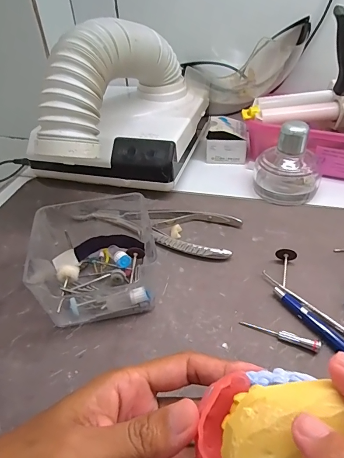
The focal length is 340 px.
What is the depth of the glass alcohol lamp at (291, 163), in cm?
38.8
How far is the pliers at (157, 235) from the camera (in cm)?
36.9
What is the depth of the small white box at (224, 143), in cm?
47.5
